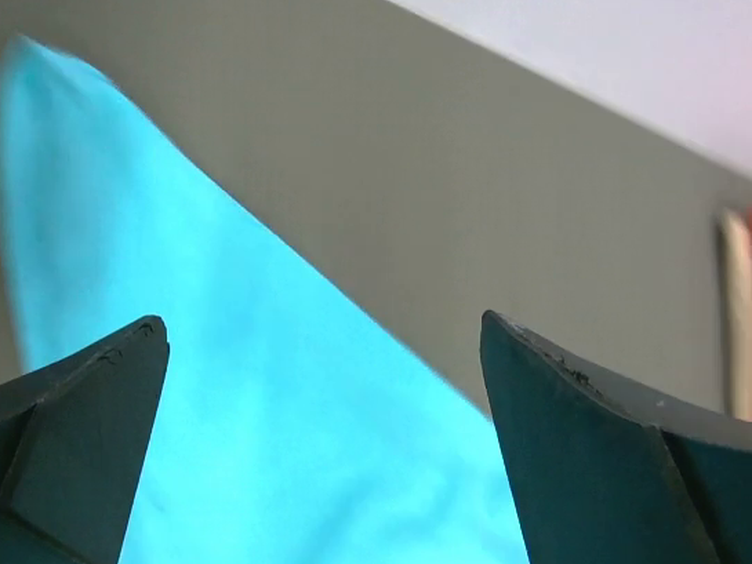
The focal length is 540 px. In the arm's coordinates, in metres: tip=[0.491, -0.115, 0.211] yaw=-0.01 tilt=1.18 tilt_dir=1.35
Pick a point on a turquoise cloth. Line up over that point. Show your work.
Turquoise cloth: at (315, 459)
Going straight down, the gripper lands at: (177, 364)
Error right in the image ≈ 0.088 m
Error up in the image ≈ -0.055 m
Image right, in the arm's axes = (cos(yaw), sin(yaw)) = (cos(-0.01), sin(-0.01)) = (1.000, -0.010)
Image up, in the arm's axes = (-sin(yaw), cos(yaw)) = (0.010, 1.000)
Move = error right · image right + error up · image up = 0.088 · (1.000, -0.010) + (-0.055) · (0.010, 1.000) = (0.087, -0.056) m
New position = tip + move = (0.491, -0.115) + (0.087, -0.056) = (0.578, -0.171) m
Length of the move = √(0.087² + (-0.056)²) = 0.103 m
Lined up before the move (within 0.02 m)? 0.103 ≥ 0.02, so no
